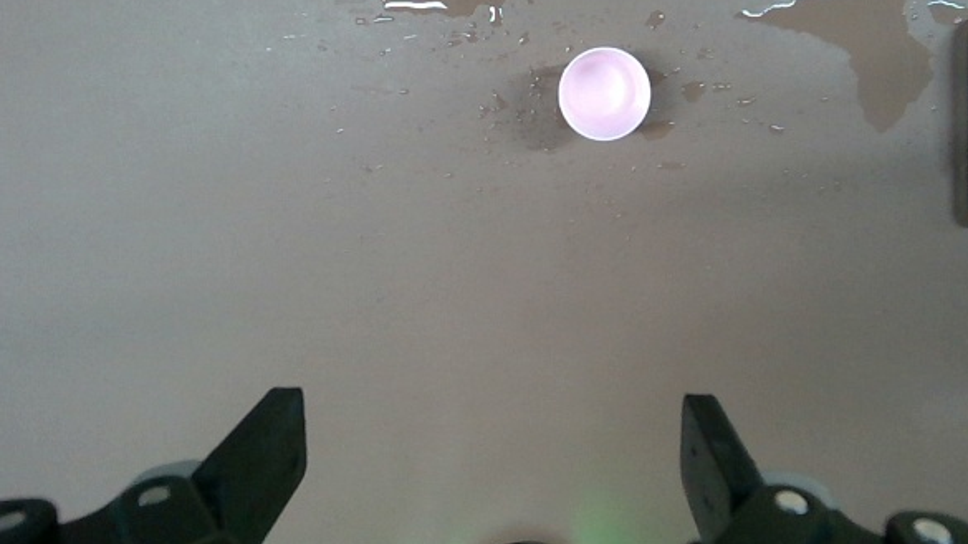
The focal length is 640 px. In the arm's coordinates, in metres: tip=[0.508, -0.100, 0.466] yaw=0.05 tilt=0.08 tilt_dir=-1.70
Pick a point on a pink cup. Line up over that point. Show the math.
Pink cup: at (604, 88)
Going straight down, the gripper lands at: (531, 170)
Gap right in the picture ≈ 0.068 m
Gap up in the picture ≈ 0.079 m
Picture right, in the arm's axes = (cos(yaw), sin(yaw)) = (cos(0.05), sin(0.05)) = (0.999, 0.050)
Picture up, in the arm's axes = (-sin(yaw), cos(yaw)) = (-0.050, 0.999)
Move = gap right × picture right + gap up × picture up = 0.068 × (0.999, 0.050) + 0.079 × (-0.050, 0.999) = (0.064, 0.082) m
Target = tip + move = (0.508, -0.100) + (0.064, 0.082) = (0.572, -0.018) m
Length of the move = √(0.064² + 0.082²) = 0.104 m
Lined up already (within 0.02 m)? 0.104 ≥ 0.02, so no
